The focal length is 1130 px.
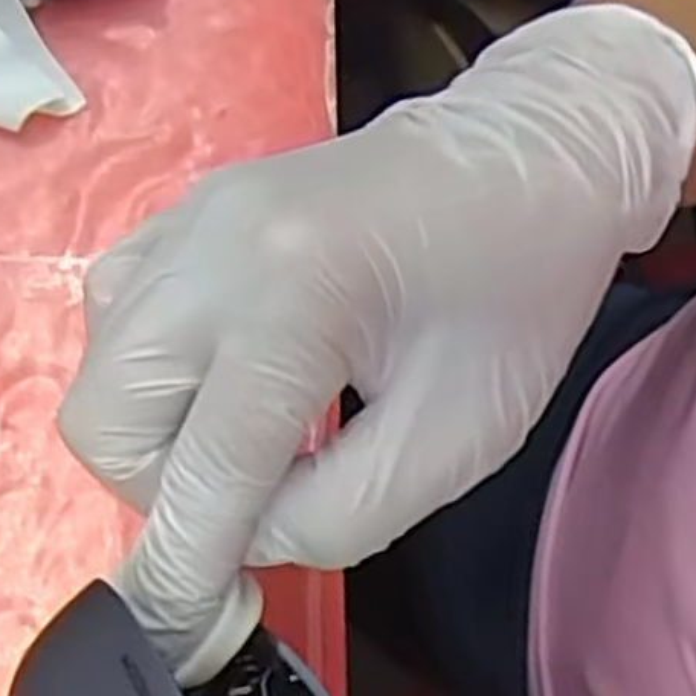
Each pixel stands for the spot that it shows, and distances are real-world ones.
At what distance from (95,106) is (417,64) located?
15.68 inches

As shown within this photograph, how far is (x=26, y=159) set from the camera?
0.33 m

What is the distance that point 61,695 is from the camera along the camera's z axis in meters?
0.18

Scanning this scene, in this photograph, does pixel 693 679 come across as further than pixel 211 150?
No

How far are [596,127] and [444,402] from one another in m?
0.07

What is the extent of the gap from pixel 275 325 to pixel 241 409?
0.01 metres

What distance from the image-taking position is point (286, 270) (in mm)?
183

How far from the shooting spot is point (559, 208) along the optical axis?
0.21m

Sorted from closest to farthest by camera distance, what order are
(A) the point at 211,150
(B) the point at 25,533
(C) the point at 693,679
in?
1. (B) the point at 25,533
2. (C) the point at 693,679
3. (A) the point at 211,150

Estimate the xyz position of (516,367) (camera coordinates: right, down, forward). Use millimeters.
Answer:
(29, 3, 201)

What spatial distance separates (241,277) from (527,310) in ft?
0.17

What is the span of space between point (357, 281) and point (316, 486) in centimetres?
3.7

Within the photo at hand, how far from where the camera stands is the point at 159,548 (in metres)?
0.20

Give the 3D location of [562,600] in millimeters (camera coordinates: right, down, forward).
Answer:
(67, 79, 355)

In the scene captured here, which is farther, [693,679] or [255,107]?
[255,107]

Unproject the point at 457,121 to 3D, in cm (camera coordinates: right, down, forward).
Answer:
(2.1, -4.3, 22.0)

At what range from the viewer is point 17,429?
11.22 inches

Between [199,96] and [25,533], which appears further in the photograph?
[199,96]

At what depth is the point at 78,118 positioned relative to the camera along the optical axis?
13.23 inches

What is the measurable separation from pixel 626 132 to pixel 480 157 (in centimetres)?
3.7

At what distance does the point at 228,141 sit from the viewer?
34.0 centimetres

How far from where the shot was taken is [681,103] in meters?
0.24

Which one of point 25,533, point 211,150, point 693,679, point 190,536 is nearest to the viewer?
point 190,536
